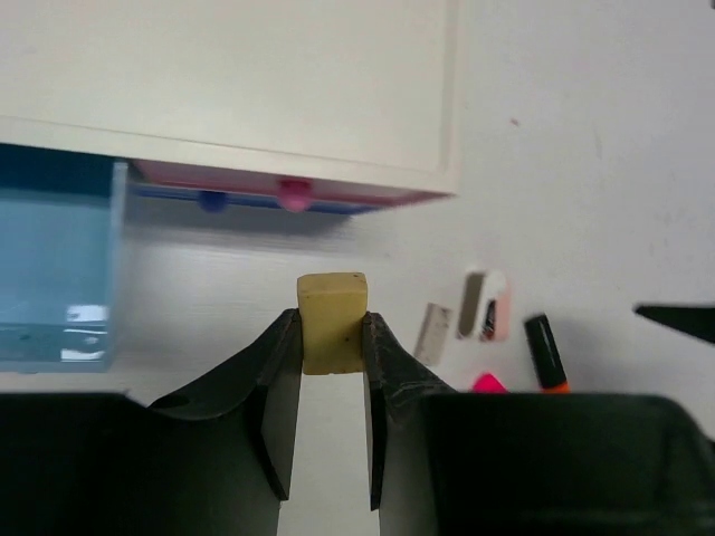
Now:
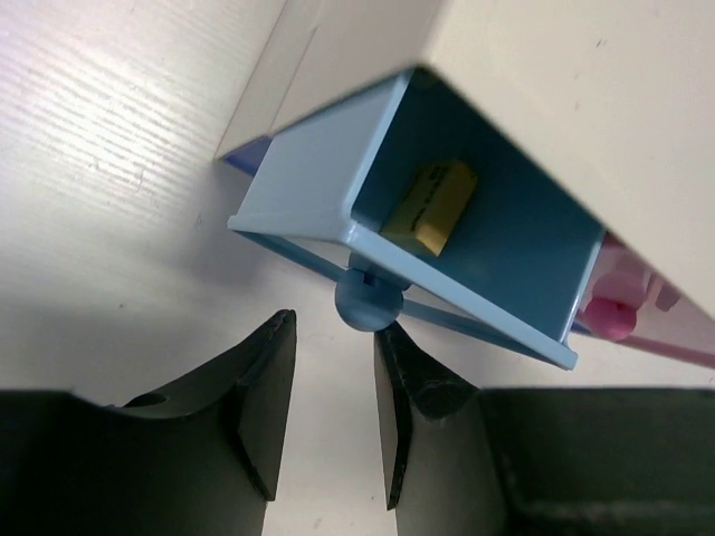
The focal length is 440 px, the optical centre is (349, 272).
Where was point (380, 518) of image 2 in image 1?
hidden
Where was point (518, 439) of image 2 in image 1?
on the gripper
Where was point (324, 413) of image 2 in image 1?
[200, 337]
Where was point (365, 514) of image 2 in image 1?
hidden
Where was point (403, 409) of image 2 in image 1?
on the gripper
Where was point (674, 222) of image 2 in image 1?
[178, 122]
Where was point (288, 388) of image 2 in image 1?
on the gripper
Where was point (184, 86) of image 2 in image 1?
out of view
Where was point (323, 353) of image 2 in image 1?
[181, 293]
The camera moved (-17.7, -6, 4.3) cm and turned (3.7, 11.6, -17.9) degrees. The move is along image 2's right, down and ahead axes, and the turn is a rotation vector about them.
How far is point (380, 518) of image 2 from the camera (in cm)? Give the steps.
Match in image 1: hidden, so can't triangulate
Estimated depth ~ 28.8 cm
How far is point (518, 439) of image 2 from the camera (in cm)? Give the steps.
Match in image 1: it moves with the camera, so can't triangulate
Estimated depth ~ 3.6 cm
